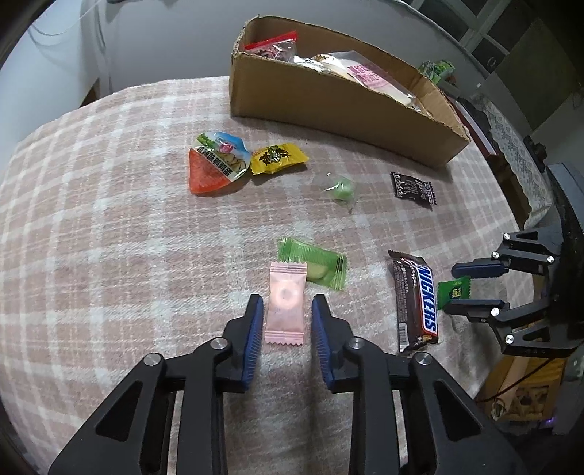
Input: Give the depth of the surface at 183,113 relative to the camera. Measure in centimetres. Return JSON.
Output: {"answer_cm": 16.1}
Input: What's the distance from my viewpoint to the surface at 242,95 (centimetres)? Return JSON.
Output: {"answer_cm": 15.0}
Input: I want to know how far the surface at 333,358 is from the camera. Measure in centimetres. Return JSON.
Output: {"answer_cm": 7.3}
Input: How far away does the surface at 321,406 sit from the point where this was shot (centimetres)? Return JSON.
Output: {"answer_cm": 10.9}
